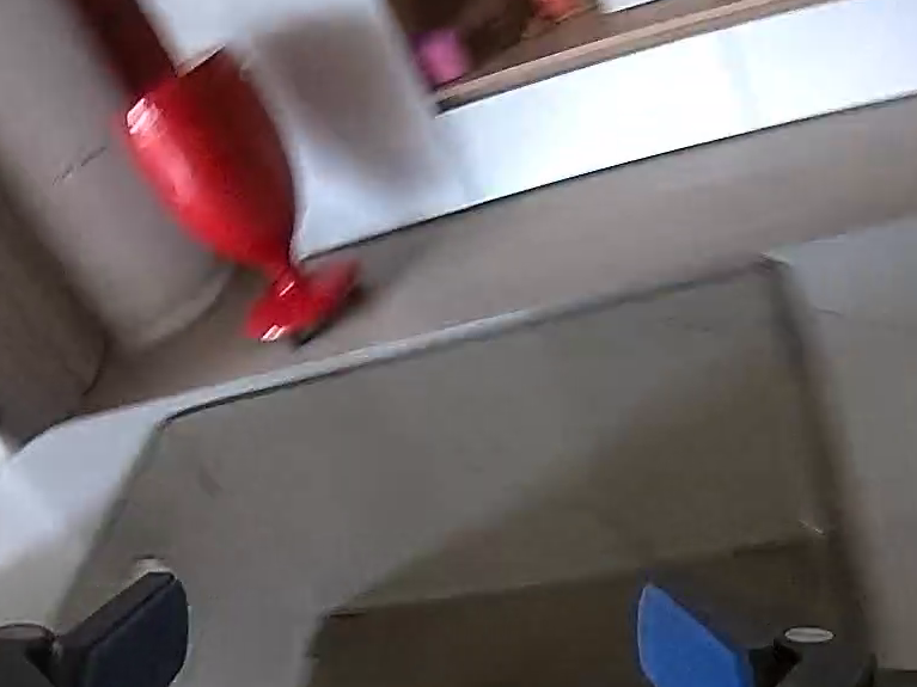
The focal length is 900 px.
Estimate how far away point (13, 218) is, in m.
2.07
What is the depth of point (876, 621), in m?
0.32
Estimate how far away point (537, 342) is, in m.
0.56
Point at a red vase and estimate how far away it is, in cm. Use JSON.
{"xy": [203, 136], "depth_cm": 165.0}
